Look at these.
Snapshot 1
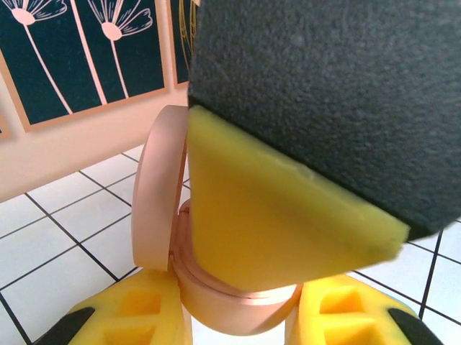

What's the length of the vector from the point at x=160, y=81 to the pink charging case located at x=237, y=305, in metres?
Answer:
0.690 metres
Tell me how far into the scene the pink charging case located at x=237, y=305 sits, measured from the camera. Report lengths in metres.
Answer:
0.067 metres
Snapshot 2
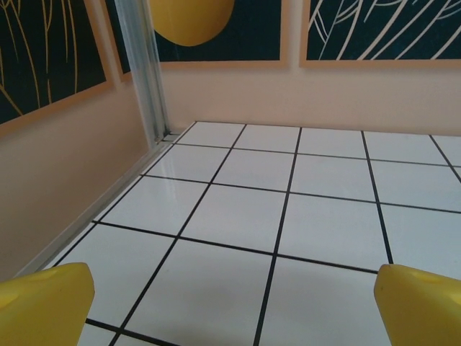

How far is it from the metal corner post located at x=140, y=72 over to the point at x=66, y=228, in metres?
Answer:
0.294 metres
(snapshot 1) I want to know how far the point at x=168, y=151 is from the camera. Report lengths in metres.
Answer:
0.063 metres
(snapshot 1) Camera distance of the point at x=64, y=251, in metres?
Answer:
0.391 metres
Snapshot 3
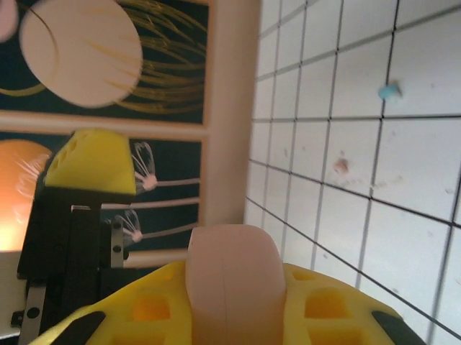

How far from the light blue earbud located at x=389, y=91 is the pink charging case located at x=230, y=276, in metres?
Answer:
0.339 metres
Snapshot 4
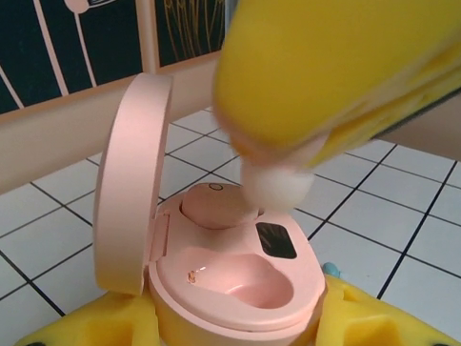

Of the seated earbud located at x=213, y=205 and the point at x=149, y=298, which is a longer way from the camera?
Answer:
The seated earbud located at x=213, y=205
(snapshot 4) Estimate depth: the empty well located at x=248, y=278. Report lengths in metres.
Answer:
0.085 metres
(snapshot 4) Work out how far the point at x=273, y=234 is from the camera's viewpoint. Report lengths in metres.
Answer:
0.096 metres
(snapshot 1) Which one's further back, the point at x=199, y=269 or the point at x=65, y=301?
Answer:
The point at x=65, y=301
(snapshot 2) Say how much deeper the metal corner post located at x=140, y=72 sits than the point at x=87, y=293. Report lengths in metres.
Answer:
0.410 metres
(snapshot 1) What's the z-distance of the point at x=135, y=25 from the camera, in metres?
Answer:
0.590 metres
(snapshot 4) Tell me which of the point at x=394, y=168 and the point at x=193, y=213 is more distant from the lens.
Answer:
The point at x=394, y=168
